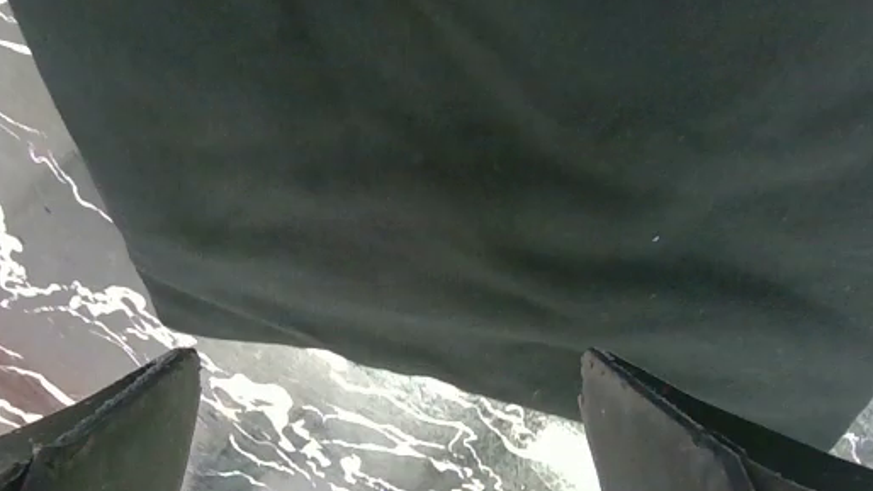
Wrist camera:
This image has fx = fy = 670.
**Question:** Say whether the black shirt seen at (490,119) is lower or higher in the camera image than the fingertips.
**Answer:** Higher

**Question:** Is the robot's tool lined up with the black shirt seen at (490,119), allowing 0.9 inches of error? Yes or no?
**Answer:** No

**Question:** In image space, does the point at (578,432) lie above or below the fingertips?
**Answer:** Below

